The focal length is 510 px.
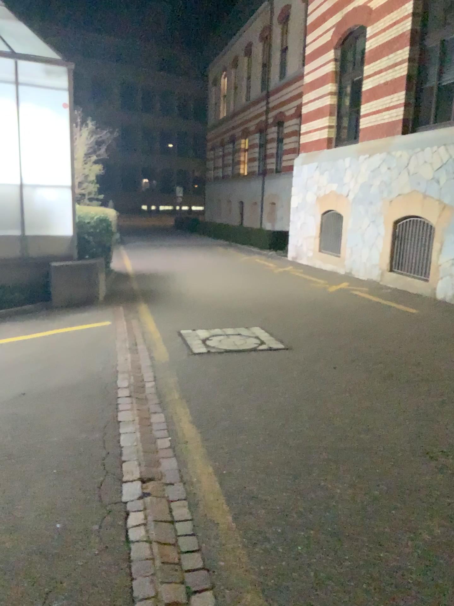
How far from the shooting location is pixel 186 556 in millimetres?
2213

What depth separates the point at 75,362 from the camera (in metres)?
4.77

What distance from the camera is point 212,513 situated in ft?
8.28

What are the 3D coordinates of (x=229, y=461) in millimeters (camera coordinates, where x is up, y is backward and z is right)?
(-998, -3051, 20)

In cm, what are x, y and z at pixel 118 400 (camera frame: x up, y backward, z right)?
(-80, -388, -83)

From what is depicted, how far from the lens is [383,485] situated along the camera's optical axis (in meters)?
2.79

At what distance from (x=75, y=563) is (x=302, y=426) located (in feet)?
6.05

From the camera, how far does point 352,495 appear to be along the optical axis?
2.69 m

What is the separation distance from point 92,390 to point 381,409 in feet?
7.44

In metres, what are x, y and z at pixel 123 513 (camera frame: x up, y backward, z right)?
(-1.07, -2.49, -0.51)

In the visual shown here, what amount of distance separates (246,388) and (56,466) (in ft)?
5.80

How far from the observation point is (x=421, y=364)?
15.9ft

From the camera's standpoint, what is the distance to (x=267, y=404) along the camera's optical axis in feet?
12.9

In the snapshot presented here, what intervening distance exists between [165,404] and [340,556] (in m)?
1.96

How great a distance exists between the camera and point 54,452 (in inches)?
122

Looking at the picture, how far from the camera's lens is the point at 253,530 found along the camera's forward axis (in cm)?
240

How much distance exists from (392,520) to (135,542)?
1242mm
